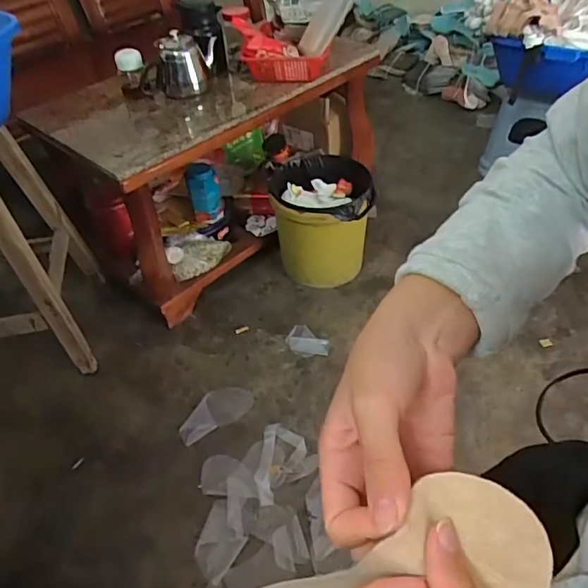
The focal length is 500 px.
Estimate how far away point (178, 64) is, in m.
1.269
